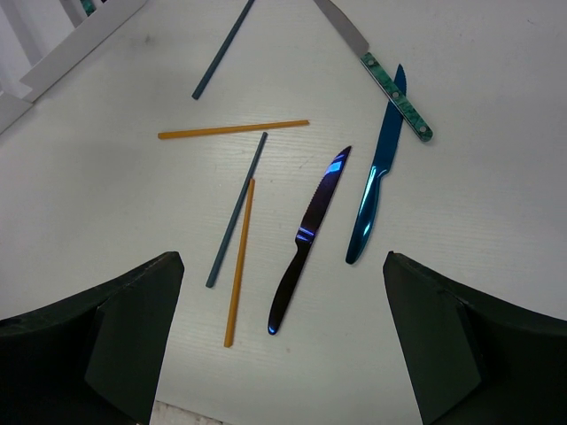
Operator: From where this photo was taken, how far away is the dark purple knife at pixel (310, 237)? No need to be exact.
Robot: 0.37 m
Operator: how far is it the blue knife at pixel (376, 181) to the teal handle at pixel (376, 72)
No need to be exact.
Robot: 0.12 m
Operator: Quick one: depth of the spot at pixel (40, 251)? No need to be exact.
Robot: 0.46 m
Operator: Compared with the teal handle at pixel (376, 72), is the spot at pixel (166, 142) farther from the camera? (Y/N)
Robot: Y
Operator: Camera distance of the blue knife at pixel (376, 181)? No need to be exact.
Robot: 0.36 m
